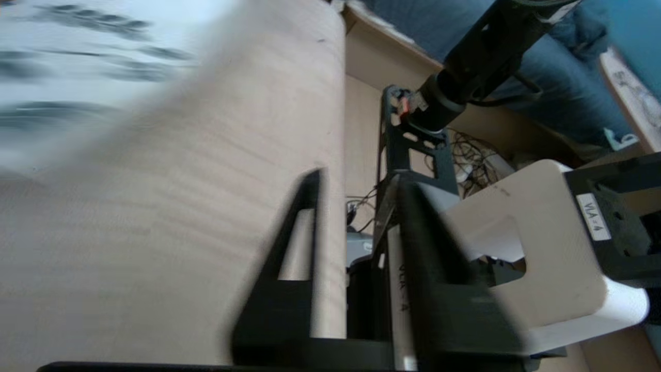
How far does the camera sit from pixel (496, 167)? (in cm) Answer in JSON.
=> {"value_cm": 190.8}
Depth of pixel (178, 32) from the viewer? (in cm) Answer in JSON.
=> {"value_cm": 23.0}
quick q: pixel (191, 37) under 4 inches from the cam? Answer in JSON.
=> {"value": false}
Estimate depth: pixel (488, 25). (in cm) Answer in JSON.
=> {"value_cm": 50.5}
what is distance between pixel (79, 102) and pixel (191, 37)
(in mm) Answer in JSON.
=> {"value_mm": 93}
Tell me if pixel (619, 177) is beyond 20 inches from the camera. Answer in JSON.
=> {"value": false}
